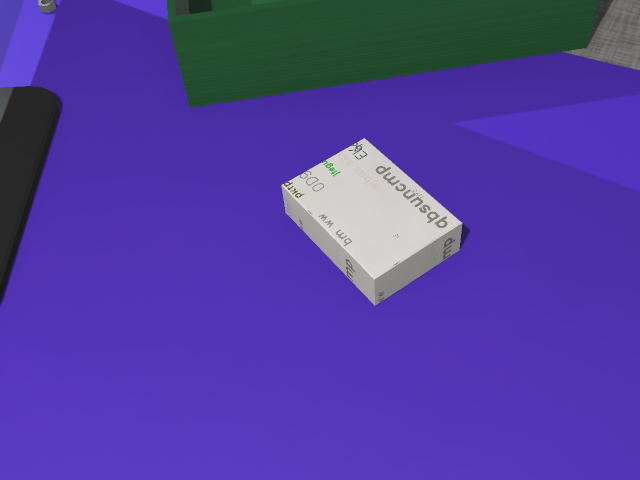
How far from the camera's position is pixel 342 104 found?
0.578 metres

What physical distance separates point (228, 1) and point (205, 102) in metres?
0.125

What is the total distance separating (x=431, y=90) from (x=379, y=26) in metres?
0.062

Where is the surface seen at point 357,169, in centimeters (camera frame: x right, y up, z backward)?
(2.3, 4.4, -49.7)

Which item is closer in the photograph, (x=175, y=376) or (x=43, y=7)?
(x=175, y=376)

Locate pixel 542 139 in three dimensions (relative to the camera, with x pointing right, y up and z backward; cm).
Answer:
(15.1, 6.8, -54.2)

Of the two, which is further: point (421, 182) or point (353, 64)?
point (353, 64)

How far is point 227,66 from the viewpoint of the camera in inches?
22.14

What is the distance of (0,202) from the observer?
1.722 ft

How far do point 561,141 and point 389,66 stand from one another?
0.135m

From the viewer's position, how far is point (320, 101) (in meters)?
0.581

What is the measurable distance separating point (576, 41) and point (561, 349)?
10.41 inches

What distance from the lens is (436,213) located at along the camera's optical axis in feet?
1.544

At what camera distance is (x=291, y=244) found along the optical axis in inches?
19.63

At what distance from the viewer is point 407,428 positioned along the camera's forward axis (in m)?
0.416

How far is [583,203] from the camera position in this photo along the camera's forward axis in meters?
0.504

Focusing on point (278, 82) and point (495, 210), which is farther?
point (278, 82)
